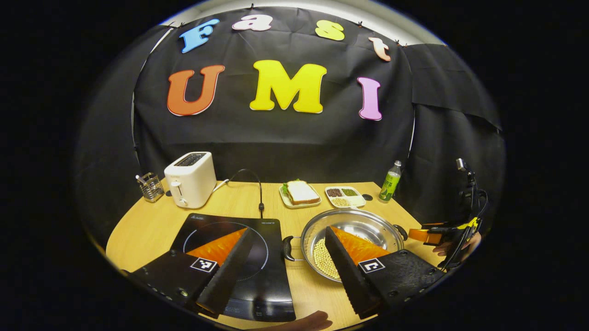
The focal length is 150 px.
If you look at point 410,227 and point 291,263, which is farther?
point 410,227

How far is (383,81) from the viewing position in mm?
580

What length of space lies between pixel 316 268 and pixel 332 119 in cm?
66.4

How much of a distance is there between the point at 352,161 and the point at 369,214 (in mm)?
454

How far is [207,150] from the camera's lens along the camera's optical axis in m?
0.61

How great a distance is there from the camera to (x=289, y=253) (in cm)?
23.2

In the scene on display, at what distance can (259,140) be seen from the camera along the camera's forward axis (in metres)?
0.65

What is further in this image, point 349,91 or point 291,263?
point 349,91

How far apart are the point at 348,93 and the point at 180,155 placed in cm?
91.8

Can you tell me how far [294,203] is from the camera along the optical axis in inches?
18.89

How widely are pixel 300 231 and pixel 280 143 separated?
17.54 inches

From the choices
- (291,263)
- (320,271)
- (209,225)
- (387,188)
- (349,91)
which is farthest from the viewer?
(349,91)

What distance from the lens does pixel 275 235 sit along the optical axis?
1.016 feet

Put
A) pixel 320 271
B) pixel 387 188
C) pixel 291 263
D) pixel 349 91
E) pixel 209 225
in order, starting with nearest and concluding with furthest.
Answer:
pixel 320 271 < pixel 291 263 < pixel 209 225 < pixel 387 188 < pixel 349 91

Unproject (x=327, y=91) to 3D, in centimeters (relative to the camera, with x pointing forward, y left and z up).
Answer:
(60.1, -16.8, 41.4)

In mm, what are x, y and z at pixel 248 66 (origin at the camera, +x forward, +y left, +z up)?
(501, 203, 529)

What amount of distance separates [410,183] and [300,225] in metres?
0.81

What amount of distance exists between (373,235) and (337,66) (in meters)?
0.82

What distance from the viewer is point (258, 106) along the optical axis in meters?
0.59

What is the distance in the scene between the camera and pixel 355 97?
61.6 cm

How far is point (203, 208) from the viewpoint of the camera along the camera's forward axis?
41.2cm

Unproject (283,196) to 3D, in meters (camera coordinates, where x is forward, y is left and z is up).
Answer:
(0.544, 0.036, -0.124)
